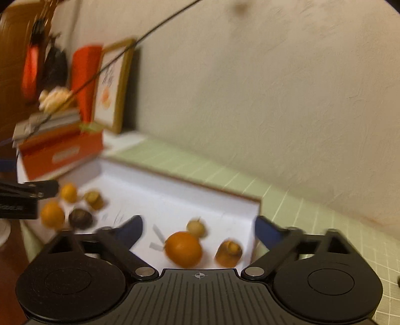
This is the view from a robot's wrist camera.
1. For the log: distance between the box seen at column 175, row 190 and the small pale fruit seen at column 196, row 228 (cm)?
9.2 cm
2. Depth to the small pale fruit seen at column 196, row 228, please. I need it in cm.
23.6 cm
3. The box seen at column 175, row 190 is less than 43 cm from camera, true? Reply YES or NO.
YES
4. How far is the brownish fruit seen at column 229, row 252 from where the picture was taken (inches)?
7.7 in
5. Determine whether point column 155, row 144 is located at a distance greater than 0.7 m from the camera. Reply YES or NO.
NO
